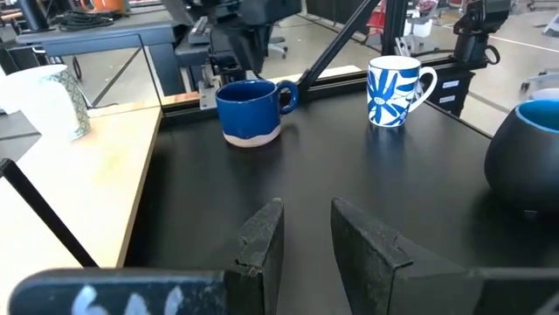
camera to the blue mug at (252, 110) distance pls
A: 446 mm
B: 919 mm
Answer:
A
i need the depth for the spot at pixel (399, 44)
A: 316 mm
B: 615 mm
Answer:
B
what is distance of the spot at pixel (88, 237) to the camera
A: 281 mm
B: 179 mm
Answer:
A
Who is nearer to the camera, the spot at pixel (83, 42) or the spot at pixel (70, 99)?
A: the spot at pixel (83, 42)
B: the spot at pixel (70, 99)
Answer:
B
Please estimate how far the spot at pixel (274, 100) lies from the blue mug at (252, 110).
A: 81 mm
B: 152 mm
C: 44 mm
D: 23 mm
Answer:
C
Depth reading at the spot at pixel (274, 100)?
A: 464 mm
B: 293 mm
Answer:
A
